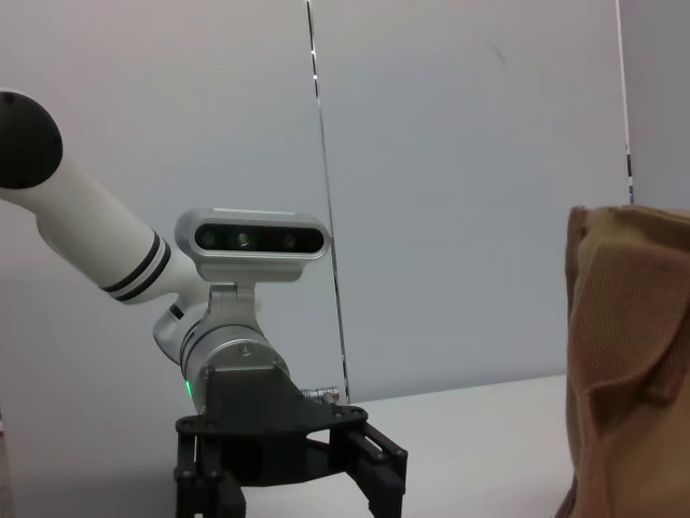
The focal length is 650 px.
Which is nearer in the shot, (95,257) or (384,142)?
(95,257)

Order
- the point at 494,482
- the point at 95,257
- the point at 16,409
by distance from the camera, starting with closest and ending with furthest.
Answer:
the point at 95,257 < the point at 494,482 < the point at 16,409

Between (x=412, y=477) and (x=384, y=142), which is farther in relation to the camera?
(x=384, y=142)

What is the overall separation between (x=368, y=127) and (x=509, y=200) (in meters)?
0.228

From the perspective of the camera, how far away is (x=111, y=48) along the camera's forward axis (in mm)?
819

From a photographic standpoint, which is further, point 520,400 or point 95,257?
point 520,400

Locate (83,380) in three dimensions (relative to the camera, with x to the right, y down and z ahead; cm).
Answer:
(-33.9, 15.1, 83.2)

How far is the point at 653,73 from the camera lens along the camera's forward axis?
0.902m

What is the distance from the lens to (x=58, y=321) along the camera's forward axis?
0.821 metres

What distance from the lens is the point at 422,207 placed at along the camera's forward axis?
2.989 ft

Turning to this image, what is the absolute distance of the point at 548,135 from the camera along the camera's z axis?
0.935 metres

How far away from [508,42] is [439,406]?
0.509 metres

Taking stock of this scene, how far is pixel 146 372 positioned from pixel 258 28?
18.39 inches

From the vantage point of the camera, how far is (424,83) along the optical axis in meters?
0.895

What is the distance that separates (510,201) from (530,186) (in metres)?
0.037

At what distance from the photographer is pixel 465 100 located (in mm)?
908

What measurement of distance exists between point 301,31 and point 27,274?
46.2 centimetres

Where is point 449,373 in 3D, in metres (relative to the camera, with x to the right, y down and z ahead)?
(0.139, 0.163, 0.940)

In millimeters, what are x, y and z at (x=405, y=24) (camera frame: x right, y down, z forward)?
(72, -318, 883)

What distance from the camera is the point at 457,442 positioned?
0.751 metres

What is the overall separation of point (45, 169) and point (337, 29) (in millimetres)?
524

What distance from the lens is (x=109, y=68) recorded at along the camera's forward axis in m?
0.820

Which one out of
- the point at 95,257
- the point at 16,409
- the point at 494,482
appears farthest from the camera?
the point at 16,409
